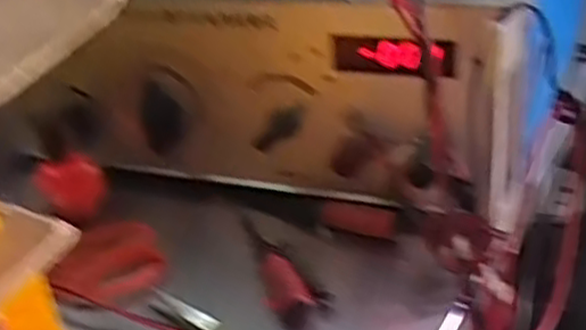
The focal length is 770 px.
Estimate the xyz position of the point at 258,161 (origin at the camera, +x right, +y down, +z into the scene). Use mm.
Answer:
(-24, -3, 555)

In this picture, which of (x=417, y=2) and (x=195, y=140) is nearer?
(x=417, y=2)

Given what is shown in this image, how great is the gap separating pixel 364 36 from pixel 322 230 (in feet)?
0.443

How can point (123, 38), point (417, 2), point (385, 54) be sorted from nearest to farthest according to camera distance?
point (417, 2), point (385, 54), point (123, 38)

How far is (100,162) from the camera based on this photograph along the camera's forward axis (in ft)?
2.012

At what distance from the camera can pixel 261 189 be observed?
563 mm

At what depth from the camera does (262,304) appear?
463mm

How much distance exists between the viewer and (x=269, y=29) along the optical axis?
502mm

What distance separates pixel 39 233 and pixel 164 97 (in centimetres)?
20.6

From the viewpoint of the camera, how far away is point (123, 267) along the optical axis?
19.85 inches

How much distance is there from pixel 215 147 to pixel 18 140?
181 mm

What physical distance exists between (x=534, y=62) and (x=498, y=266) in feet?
0.407

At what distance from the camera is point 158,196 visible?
595mm

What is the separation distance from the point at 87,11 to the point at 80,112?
255 mm

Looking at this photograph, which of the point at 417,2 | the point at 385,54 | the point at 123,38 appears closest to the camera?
the point at 417,2

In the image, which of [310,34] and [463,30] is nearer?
[463,30]

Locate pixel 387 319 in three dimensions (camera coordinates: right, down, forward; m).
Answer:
(0.057, 0.093, 0.458)

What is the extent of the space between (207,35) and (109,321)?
196 mm

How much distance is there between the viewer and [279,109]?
51.7 centimetres

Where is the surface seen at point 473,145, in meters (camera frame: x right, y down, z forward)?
(0.102, -0.011, 0.430)

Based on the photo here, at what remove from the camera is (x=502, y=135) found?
1.389 ft

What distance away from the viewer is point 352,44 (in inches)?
18.97

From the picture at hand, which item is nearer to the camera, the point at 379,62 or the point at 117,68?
the point at 379,62
